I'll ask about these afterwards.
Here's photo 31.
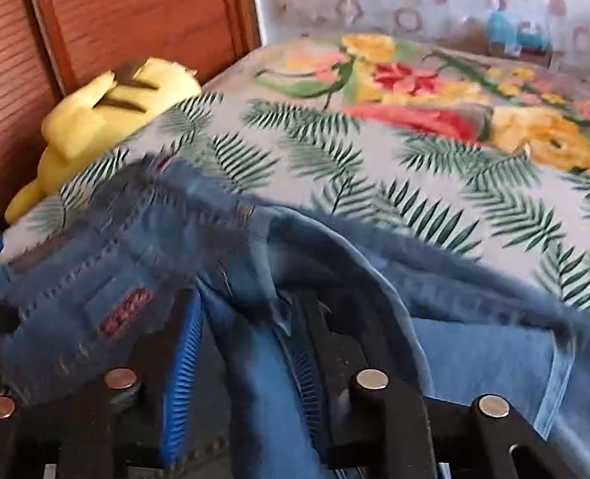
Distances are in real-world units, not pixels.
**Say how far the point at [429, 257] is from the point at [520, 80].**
about 1.121 m

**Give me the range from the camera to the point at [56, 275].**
about 0.279 m

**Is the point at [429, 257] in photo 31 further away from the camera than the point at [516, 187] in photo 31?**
no

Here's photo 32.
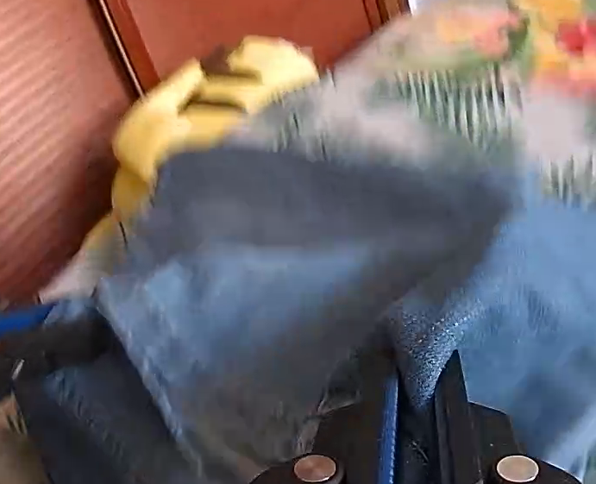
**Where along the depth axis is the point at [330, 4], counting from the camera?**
about 1.173 m

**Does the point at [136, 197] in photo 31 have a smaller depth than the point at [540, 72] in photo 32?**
yes

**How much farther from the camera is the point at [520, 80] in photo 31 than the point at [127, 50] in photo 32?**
0.235 m

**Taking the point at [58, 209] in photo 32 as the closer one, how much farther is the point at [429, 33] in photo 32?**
about 0.323 m

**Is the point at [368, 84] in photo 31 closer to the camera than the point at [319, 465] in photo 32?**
no

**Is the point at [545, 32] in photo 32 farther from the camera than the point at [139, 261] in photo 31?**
yes

